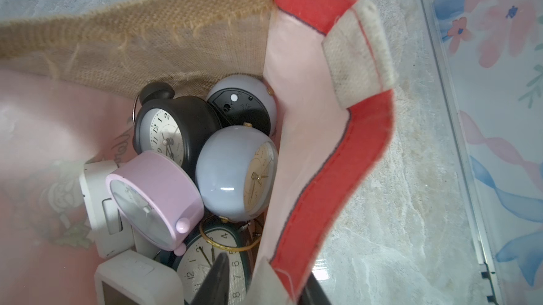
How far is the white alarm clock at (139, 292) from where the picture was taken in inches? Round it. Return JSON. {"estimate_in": 7}
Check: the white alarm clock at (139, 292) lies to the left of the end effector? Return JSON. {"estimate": true}
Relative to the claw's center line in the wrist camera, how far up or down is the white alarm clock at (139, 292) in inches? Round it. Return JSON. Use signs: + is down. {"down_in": 4}
